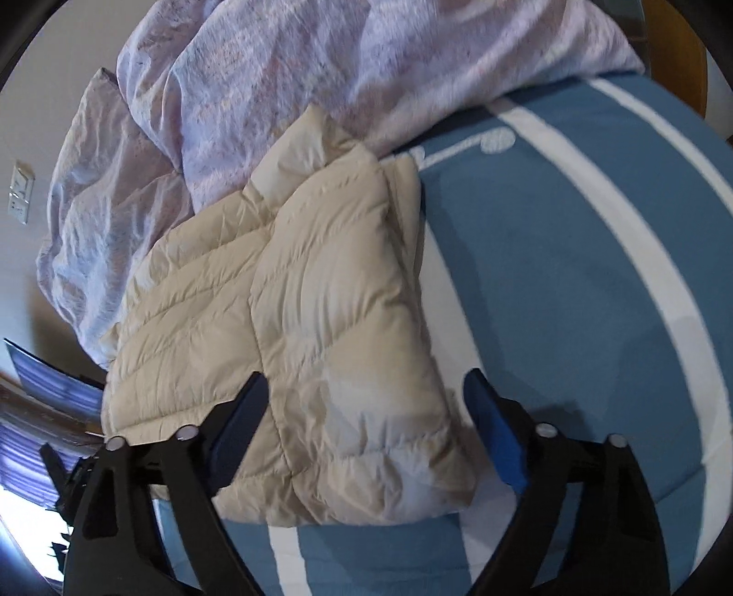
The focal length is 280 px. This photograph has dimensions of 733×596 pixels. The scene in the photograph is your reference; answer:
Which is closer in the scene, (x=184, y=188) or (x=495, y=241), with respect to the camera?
(x=495, y=241)

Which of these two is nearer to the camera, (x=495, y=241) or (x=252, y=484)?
(x=252, y=484)

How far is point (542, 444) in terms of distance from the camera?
0.061 m

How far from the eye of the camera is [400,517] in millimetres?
87

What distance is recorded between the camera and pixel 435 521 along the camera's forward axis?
0.335 feet

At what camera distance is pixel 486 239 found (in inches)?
6.05

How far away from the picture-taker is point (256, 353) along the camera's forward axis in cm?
15.6

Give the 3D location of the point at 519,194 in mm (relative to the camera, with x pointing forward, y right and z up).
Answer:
(153, 98, 66)

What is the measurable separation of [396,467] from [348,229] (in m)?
0.112

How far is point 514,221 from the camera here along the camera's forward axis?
148 millimetres

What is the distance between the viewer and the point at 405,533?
0.105 metres

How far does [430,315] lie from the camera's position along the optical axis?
153mm

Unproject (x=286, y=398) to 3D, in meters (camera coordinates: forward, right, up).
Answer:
(0.134, -0.040, -0.050)

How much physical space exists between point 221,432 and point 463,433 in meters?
0.103

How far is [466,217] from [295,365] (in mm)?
134

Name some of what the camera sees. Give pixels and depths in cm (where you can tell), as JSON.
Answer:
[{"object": "wall switch", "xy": [21, 190]}, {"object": "blue cover", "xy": [573, 275], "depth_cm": 11.8}, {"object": "jacket", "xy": [328, 283], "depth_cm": 13.3}]

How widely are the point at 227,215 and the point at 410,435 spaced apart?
221 mm

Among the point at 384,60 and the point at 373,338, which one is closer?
the point at 373,338
